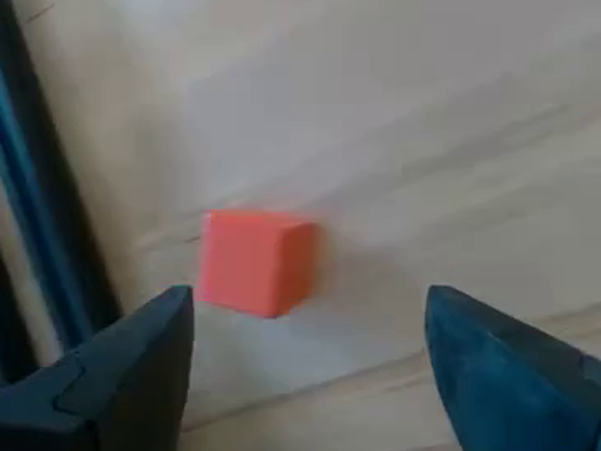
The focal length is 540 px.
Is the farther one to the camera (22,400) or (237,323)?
(237,323)

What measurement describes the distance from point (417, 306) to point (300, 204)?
0.183 feet

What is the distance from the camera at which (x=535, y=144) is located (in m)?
0.176

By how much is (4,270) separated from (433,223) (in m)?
0.187

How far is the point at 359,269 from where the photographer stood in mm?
196

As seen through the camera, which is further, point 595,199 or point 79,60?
point 79,60

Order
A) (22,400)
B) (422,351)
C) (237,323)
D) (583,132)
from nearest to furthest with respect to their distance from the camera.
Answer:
(22,400) < (583,132) < (422,351) < (237,323)

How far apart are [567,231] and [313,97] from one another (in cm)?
9.6

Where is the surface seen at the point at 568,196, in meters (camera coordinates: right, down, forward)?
(0.085, -0.009, 0.174)

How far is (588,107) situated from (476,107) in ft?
0.107

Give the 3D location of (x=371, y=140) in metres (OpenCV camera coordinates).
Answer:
(0.025, -0.030, 0.191)

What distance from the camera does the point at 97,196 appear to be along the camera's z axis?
0.749 ft

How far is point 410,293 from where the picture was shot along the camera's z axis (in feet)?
0.627

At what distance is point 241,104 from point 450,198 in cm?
8.5

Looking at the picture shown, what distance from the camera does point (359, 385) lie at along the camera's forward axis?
0.655 ft

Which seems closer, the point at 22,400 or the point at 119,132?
the point at 22,400

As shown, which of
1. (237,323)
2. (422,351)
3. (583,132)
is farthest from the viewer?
(237,323)

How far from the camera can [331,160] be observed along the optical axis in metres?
0.196

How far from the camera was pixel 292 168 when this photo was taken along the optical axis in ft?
0.659

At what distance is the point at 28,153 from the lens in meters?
0.218

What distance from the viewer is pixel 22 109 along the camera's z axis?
0.727ft

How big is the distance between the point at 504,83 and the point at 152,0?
0.140m

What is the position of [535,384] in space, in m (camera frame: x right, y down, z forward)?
(0.031, 0.021, 0.073)
